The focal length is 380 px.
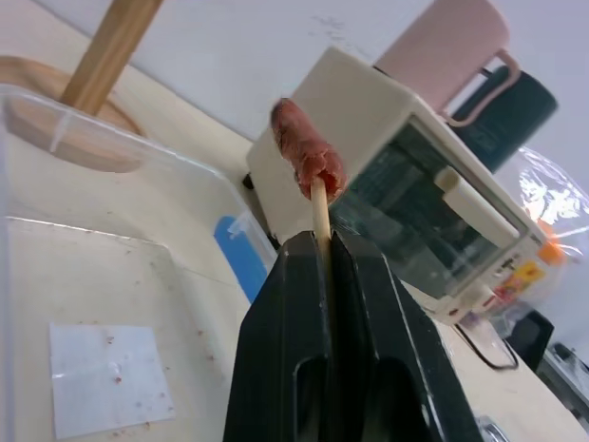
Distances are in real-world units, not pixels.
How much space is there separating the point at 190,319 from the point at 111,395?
0.226 feet

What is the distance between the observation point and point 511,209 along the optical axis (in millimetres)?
397

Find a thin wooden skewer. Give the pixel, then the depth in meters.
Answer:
[321, 213], 0.106 meters

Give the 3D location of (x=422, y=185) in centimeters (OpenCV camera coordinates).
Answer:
(12.2, -3.4, 35.8)

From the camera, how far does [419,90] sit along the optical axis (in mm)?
356

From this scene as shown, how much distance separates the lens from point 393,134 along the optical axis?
1.064 ft

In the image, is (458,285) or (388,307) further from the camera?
(458,285)

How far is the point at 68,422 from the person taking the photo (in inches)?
5.69

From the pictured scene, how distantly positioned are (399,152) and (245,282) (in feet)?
0.604

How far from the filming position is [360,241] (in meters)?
0.082

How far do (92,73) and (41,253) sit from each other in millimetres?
182

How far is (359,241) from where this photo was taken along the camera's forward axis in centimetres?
8.2

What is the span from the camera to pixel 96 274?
0.684 ft

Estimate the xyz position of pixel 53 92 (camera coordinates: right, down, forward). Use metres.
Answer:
(-0.203, -0.108, 0.312)

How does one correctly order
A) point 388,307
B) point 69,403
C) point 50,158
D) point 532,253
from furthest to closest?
point 532,253
point 50,158
point 69,403
point 388,307

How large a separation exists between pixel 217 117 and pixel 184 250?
36.9 cm

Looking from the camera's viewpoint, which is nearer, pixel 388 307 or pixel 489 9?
pixel 388 307

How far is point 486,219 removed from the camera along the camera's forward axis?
0.371 metres
